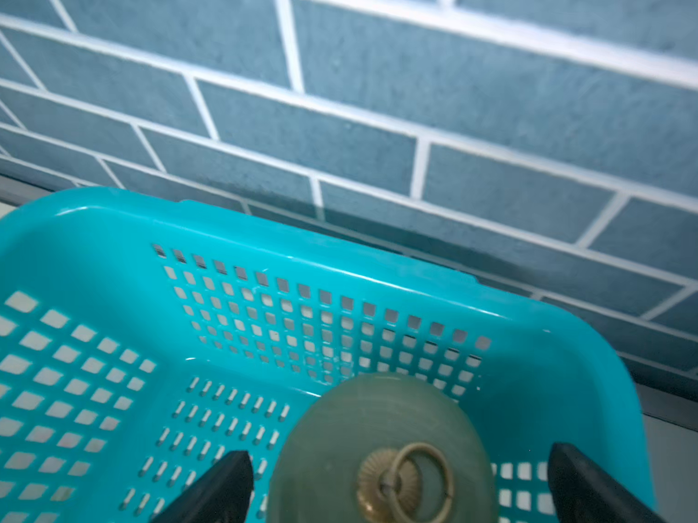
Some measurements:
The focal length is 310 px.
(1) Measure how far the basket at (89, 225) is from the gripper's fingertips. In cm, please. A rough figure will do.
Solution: Something like 16 cm.
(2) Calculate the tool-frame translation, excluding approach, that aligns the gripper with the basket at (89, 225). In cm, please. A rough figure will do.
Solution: It's 14 cm to the left and 5 cm up in the gripper's frame.
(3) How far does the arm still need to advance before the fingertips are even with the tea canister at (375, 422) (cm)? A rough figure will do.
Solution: That'd be 2 cm.
